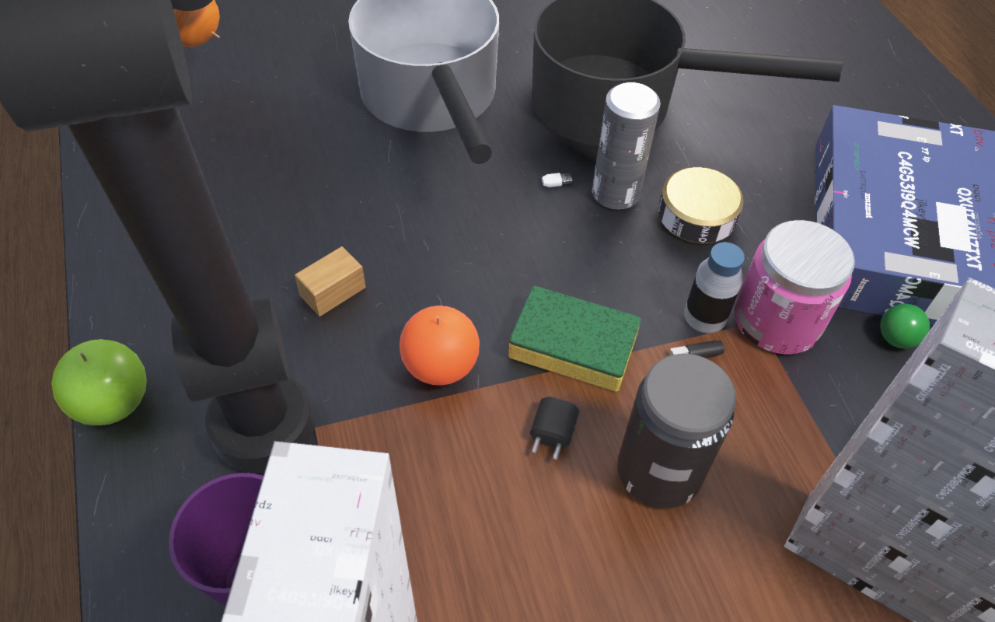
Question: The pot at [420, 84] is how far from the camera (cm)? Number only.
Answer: 94.7

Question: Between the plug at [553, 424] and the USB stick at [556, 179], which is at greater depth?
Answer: USB stick

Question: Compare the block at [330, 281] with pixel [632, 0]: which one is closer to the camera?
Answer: block at [330, 281]

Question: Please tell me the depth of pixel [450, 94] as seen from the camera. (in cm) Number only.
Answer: 88.4

